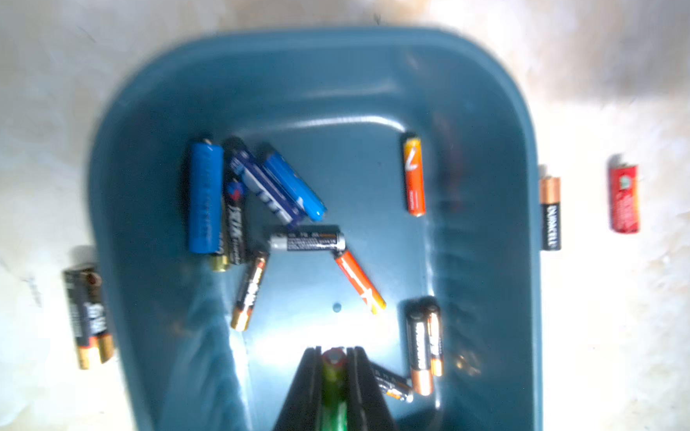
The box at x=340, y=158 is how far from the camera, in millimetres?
Around 156 millimetres
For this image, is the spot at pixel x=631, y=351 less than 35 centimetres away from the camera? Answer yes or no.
Yes
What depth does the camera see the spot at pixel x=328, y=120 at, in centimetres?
Around 15.1 centimetres
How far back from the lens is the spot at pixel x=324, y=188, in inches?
Around 6.1 inches
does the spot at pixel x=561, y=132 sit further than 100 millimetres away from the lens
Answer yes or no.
Yes
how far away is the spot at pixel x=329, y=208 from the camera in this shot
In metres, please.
Around 0.158 metres
